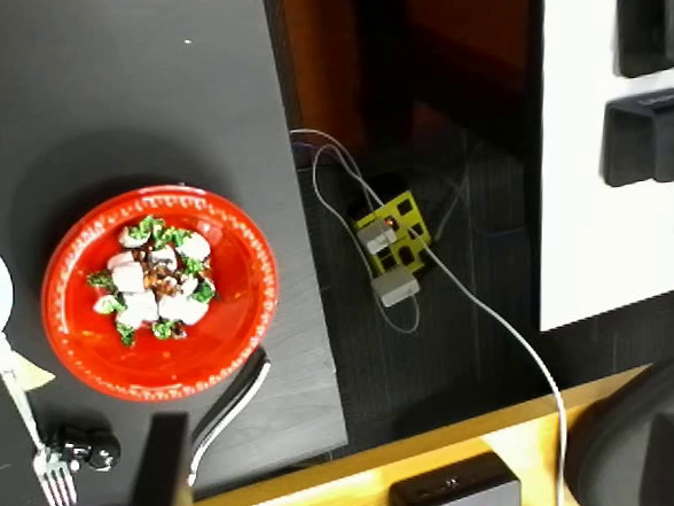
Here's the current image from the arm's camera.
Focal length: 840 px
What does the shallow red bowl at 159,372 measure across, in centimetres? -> 18.0
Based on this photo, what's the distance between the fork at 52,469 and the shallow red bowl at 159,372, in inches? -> 5.9
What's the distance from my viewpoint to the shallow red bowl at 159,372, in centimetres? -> 68.9
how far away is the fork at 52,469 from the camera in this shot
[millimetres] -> 751
